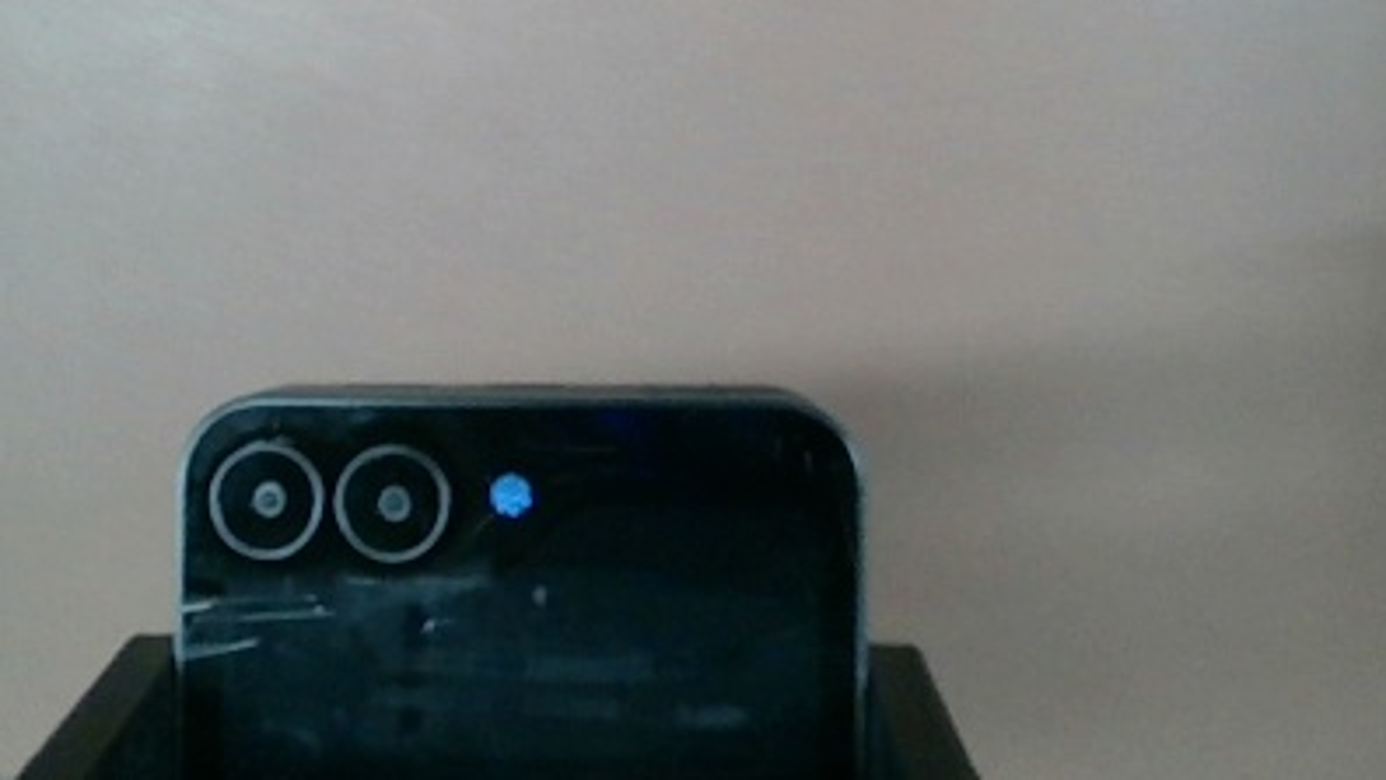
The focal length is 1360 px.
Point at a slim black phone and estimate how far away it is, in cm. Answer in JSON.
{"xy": [519, 645], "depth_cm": 14.1}
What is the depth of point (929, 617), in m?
0.37
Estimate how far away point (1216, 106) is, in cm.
37.6
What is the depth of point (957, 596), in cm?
37.3
